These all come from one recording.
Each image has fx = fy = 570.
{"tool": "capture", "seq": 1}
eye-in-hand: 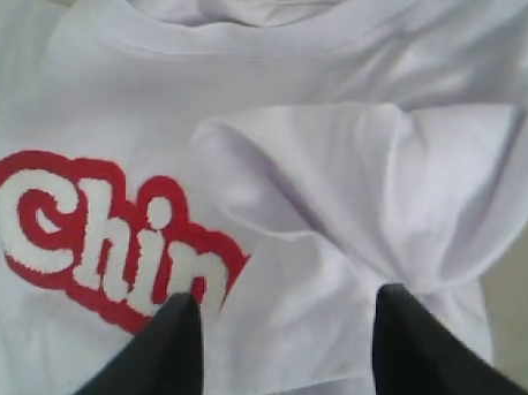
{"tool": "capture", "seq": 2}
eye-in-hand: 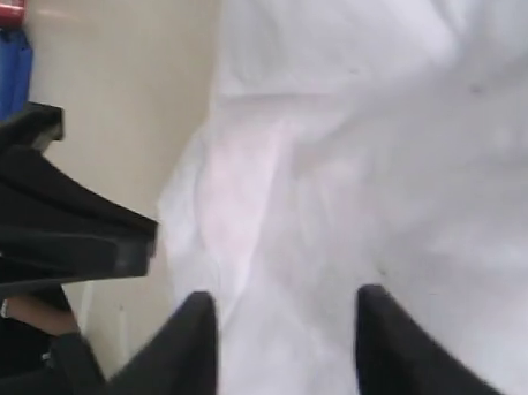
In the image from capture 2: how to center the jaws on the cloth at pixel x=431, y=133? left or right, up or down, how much Right by 5.8 cm, up by 1.4 cm
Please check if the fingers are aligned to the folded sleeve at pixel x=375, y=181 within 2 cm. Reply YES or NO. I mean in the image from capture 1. NO
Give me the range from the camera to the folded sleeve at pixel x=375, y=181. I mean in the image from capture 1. 17.4 cm
